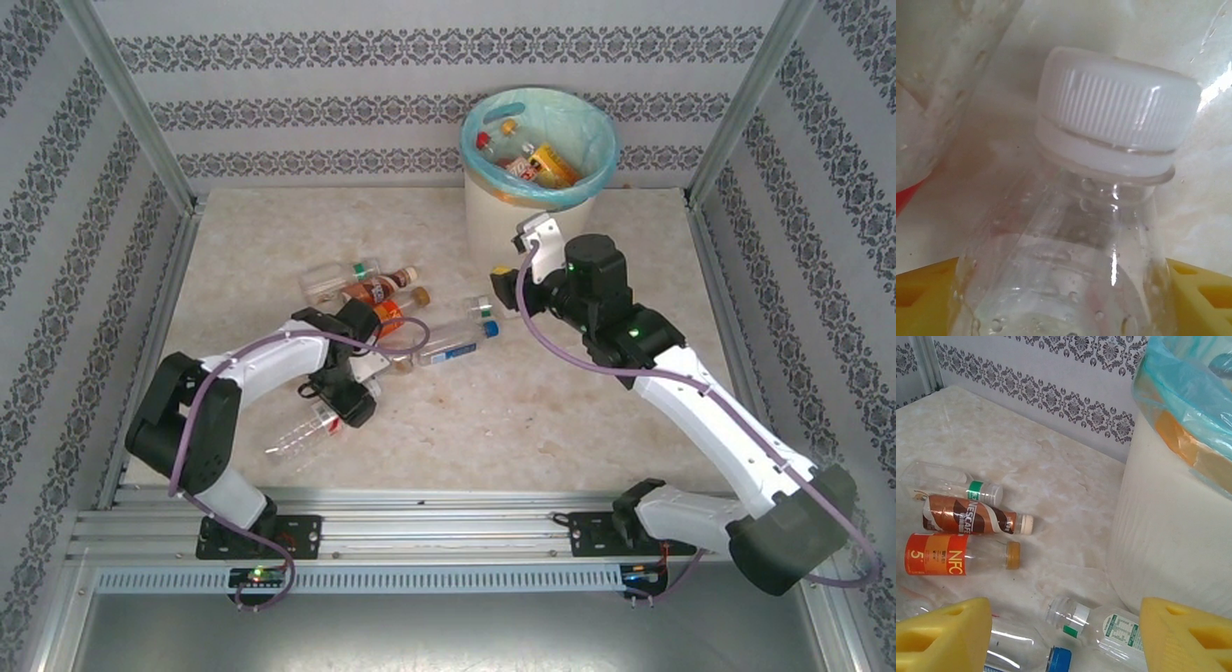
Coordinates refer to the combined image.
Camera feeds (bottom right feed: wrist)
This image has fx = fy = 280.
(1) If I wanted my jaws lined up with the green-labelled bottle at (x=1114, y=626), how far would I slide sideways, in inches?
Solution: right 2.2 inches
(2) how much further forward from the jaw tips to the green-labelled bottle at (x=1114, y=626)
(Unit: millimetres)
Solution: approx. 155 millimetres
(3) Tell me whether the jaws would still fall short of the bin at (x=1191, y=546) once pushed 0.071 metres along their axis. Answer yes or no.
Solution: yes
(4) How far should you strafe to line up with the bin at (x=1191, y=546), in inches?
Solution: right 4.1 inches
